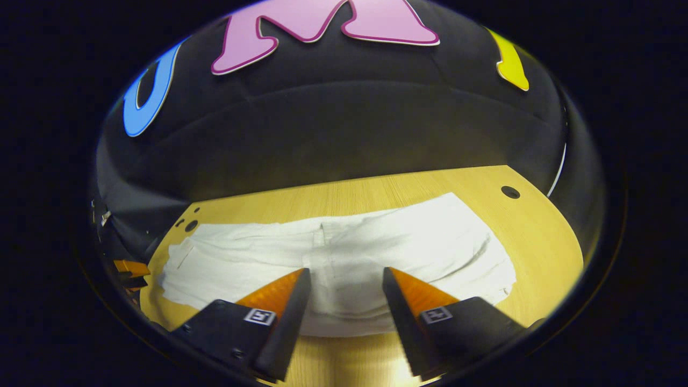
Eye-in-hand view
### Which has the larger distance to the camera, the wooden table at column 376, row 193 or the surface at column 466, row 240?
The wooden table at column 376, row 193.

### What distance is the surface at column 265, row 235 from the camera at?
Approximately 28.3 cm.

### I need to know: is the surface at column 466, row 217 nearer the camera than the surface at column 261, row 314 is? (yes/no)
No.

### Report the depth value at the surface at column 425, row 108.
Approximately 24.7 cm.

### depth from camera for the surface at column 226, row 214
Approximately 35.8 cm.

